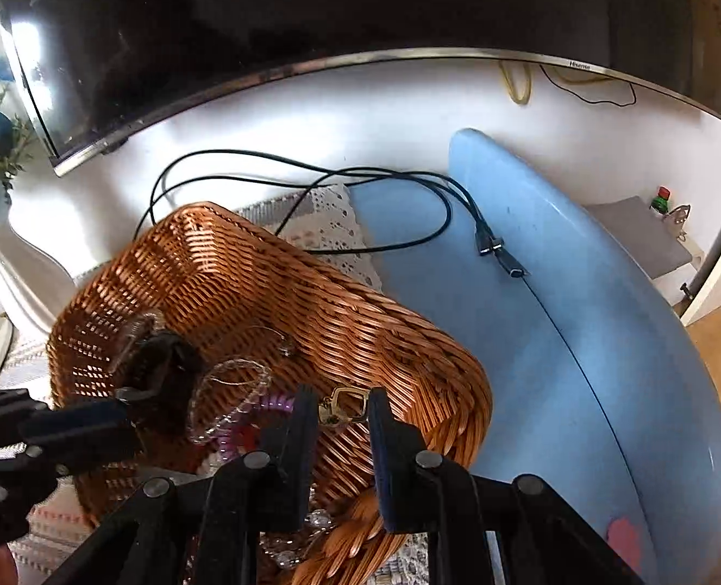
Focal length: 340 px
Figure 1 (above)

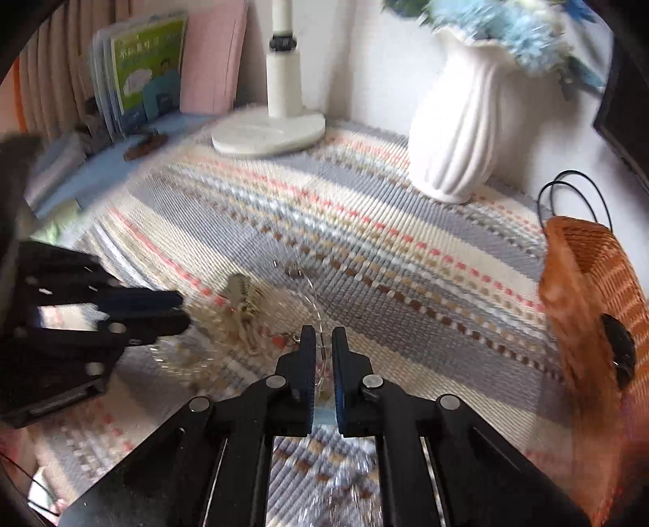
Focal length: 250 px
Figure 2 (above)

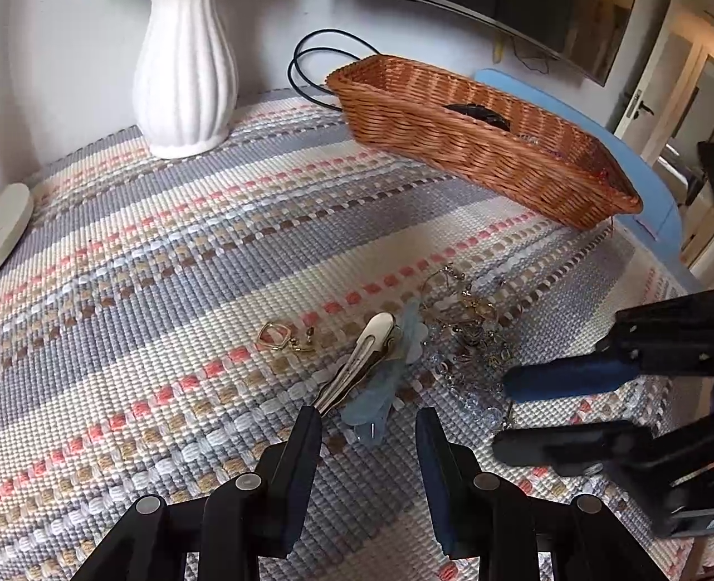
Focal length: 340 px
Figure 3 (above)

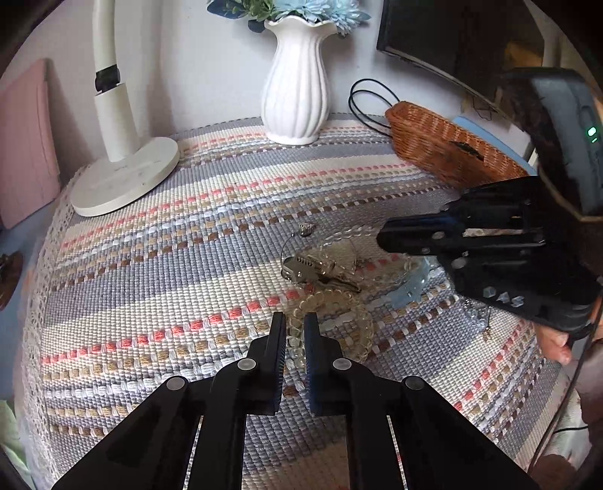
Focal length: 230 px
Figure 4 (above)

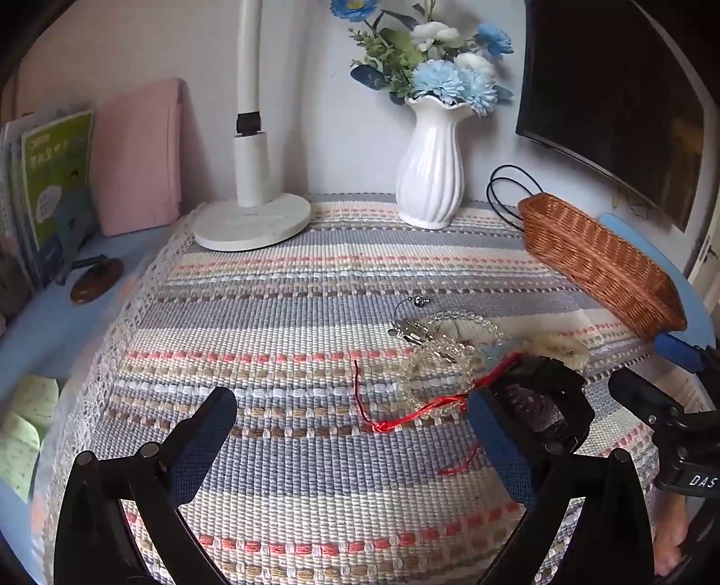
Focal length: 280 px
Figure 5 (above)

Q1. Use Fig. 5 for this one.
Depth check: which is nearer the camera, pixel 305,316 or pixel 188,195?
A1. Pixel 305,316.

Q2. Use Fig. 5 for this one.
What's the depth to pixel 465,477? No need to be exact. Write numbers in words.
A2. Thirteen centimetres.

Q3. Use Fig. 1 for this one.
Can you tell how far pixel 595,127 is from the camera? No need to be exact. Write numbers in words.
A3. Thirty-eight centimetres.

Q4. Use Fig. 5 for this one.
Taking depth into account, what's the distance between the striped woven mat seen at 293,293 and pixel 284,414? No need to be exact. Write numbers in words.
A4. Twelve centimetres.

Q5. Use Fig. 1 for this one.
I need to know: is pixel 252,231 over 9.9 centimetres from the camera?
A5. Yep.

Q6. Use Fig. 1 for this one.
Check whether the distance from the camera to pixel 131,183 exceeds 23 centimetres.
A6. Yep.

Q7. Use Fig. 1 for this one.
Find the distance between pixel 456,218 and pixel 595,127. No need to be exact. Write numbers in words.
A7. Thirty-three centimetres.

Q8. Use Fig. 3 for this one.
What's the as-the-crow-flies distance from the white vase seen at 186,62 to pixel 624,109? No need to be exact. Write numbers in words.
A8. One hundred eighty-five centimetres.

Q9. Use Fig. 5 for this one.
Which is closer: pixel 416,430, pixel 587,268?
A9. Pixel 416,430.

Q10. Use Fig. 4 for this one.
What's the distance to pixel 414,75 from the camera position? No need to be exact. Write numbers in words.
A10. Thirty-seven centimetres.

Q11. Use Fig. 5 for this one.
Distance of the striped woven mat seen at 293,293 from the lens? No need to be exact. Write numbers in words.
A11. Twenty-four centimetres.

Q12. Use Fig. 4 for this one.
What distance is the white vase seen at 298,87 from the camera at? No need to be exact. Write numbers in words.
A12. Twenty-two centimetres.

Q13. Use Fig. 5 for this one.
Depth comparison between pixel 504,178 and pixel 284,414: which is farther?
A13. Pixel 504,178.

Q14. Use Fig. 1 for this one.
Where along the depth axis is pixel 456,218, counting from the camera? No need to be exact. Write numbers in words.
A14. Thirty-two centimetres.

